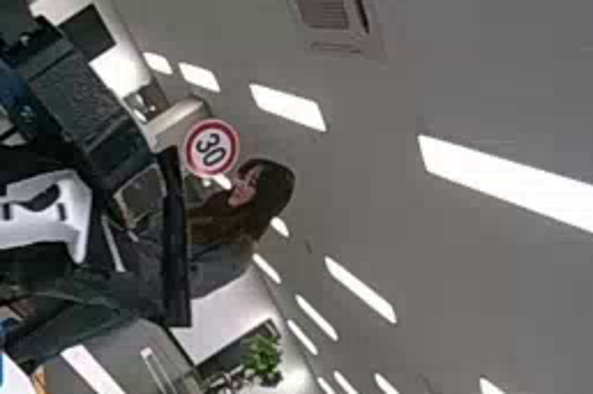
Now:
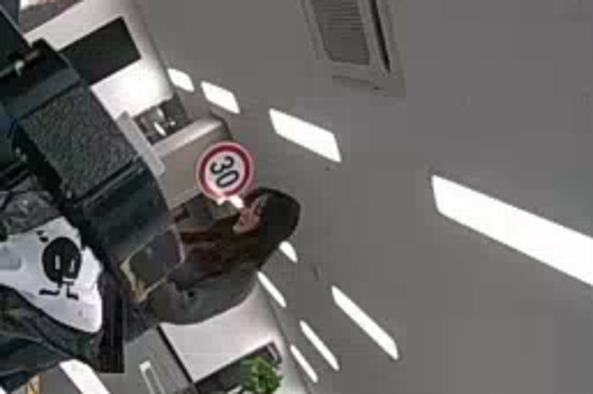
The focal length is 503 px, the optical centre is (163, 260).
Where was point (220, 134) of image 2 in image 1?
[202, 115]
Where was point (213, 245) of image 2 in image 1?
[210, 219]
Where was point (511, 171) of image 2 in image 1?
[497, 124]
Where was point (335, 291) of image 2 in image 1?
[329, 262]
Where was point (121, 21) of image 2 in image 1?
[92, 9]
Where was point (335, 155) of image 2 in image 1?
[320, 125]
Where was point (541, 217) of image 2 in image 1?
[530, 167]
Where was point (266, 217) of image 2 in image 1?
[260, 189]
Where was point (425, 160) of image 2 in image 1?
[413, 119]
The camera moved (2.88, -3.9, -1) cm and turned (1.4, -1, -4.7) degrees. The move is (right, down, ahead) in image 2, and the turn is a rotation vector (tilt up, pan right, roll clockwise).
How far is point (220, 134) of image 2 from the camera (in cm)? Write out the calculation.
Match in image 1: (202, 115)
Lens distortion: small
With the camera's turn undone = (202, 115) rotated by (-1.4, 1, 4.7) degrees = (222, 132)
Parallax in x = 222 - 220 = 2 px, too small to triangulate
Depth ≈ 712.0 cm
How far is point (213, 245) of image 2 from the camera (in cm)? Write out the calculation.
Match in image 1: (210, 219)
Lens distortion: small
With the camera's turn undone = (210, 219) rotated by (-1.4, 1, 4.7) degrees = (221, 236)
Parallax in y = 236 - 245 = -9 px, too small to triangulate
Depth ≈ 191.7 cm
